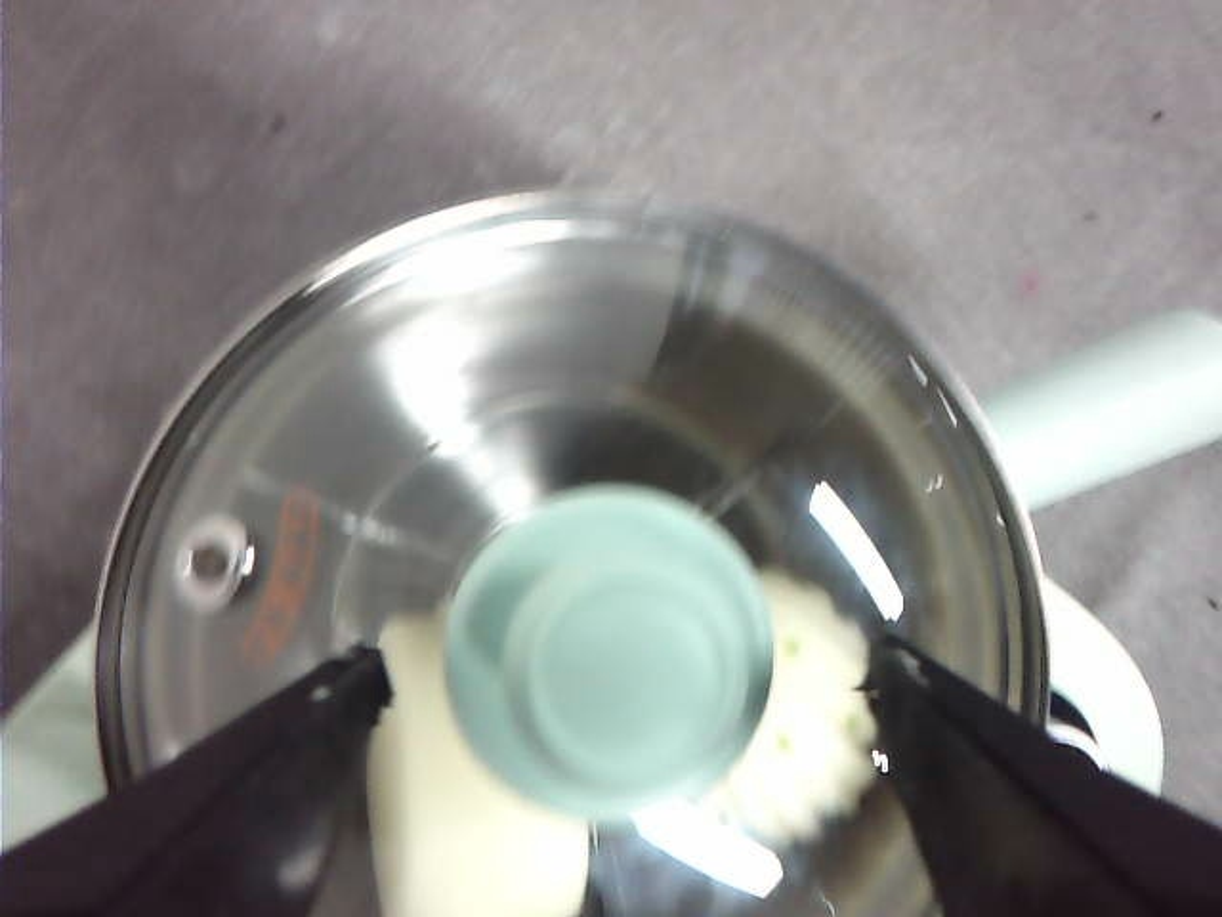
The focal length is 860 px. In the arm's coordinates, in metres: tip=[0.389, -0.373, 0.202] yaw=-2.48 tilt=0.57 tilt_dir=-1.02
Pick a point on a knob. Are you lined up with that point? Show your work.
Knob: at (611, 652)
Spot straight below the gripper: (632, 667)
Offset right in the image ≈ -0.004 m
Offset up in the image ≈ 0.003 m
Image right, in the arm's axes = (cos(yaw), sin(yaw)) = (cos(-2.48), sin(-2.48)) = (-0.789, -0.614)
Image up, in the arm's axes = (-sin(yaw), cos(yaw)) = (0.614, -0.789)
Move = offset right × image right + offset up × image up = -0.004 × (-0.789, -0.614) + 0.003 × (0.614, -0.789) = (0.005, 0.000) m
Target = tip + move = (0.389, -0.373) + (0.005, 0.000) = (0.394, -0.373) m
Length of the move = √(0.005² + 0.000²) = 0.005 m
Lined up (within 0.02 m)? 0.005 < 0.02, so yes
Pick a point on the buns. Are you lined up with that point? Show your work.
Buns: at (812, 709)
Spot straight below the gripper: (632, 667)
Offset right in the image ≈ 0.039 m
Offset up in the image ≈ -0.010 m
Image right, in the arm's axes = (cos(yaw), sin(yaw)) = (cos(-2.48), sin(-2.48)) = (-0.789, -0.614)
Image up, in the arm's axes = (-sin(yaw), cos(yaw)) = (0.614, -0.789)
Move = offset right × image right + offset up × image up = 0.039 × (-0.789, -0.614) + (-0.010) × (0.614, -0.789) = (-0.037, -0.016) m
Target = tip + move = (0.389, -0.373) + (-0.037, -0.016) = (0.352, -0.389) m
Length of the move = √((-0.037)² + (-0.016)²) = 0.040 m
Lined up (within 0.02 m)? 0.040 ≥ 0.02, so no
